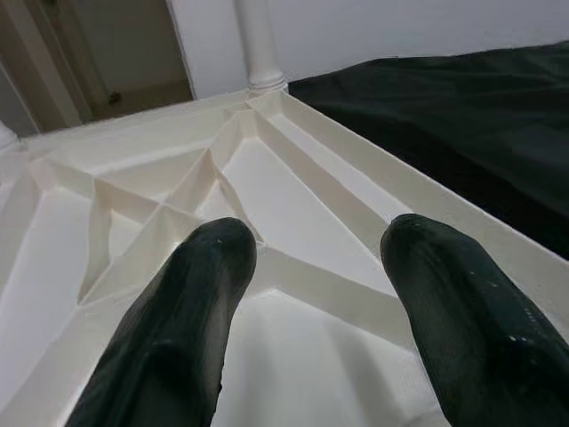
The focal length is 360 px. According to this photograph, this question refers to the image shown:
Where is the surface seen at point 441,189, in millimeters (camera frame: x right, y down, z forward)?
(90, -13, 214)

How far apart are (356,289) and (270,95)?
0.30 metres

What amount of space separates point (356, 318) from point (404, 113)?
246 mm

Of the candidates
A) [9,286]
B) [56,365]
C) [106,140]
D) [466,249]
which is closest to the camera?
[466,249]

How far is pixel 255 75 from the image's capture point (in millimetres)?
460

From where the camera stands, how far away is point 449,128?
0.32 meters

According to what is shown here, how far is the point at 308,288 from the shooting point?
186 millimetres

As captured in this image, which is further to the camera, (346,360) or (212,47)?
(212,47)

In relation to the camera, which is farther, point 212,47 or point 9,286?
point 212,47

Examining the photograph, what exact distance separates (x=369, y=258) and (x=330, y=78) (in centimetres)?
35.1

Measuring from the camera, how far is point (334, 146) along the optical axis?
0.32 metres

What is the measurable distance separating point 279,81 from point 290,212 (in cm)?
26.4

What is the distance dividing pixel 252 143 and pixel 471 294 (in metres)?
0.32

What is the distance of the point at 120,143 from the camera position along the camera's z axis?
0.37 metres

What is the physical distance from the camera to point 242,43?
18.51 inches

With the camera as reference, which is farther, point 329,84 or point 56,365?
point 329,84

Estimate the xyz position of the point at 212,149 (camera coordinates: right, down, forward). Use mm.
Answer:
(-68, -56, 322)

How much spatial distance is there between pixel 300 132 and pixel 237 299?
29.3cm

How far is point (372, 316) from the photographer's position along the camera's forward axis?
0.548 ft

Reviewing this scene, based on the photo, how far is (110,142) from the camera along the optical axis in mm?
370

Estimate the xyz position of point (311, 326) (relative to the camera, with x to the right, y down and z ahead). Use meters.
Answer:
(0.011, 0.055, 0.174)

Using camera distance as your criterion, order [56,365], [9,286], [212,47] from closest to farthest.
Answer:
[56,365] → [9,286] → [212,47]

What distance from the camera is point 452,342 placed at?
68mm
